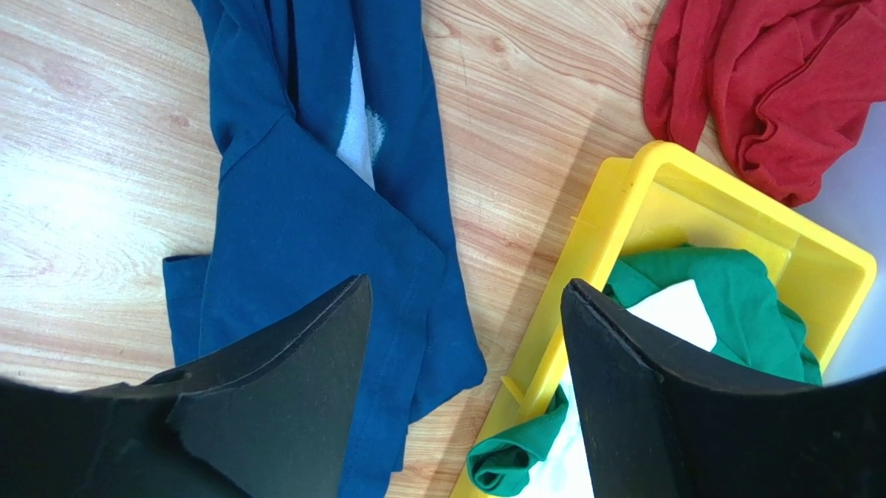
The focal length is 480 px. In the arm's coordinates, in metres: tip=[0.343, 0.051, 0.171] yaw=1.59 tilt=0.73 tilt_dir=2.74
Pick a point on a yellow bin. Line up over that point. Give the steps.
Yellow bin: at (622, 205)
Spot straight below the gripper: (391, 214)
Offset right in the image ~ 0.129 m
Offset up in the image ~ 0.001 m
Image right, in the arm's axes = (cos(yaw), sin(yaw)) = (cos(1.59), sin(1.59)) = (-0.019, 1.000)
Image up, in the arm's axes = (-sin(yaw), cos(yaw)) = (-1.000, -0.019)
Move = offset right * image right + offset up * image up = 0.129 * (-0.019, 1.000) + 0.001 * (-1.000, -0.019) = (-0.003, 0.129) m
New position = tip + move = (0.343, 0.051) + (-0.003, 0.129) = (0.340, 0.180) m
Distance to move = sqrt((-0.003)**2 + 0.129**2) = 0.129 m
Lined up before the move (within 0.02 m)? 0.129 >= 0.02, so no
